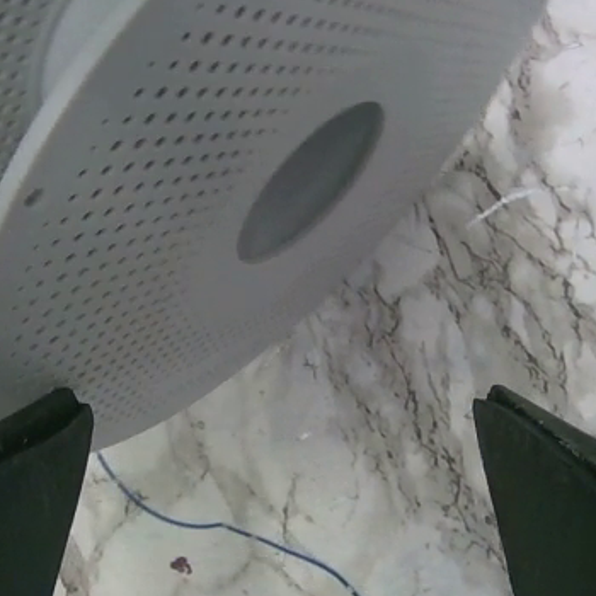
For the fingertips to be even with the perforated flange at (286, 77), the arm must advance 27 mm.
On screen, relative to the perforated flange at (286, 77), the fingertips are lower.
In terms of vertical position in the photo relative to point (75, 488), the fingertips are further up.
